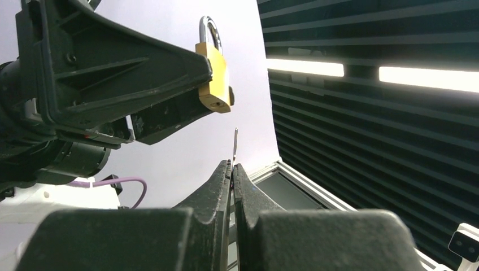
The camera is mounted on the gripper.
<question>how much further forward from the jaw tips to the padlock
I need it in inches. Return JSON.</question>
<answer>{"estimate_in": 0.8}</answer>
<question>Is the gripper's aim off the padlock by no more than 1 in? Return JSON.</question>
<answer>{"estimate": false}</answer>
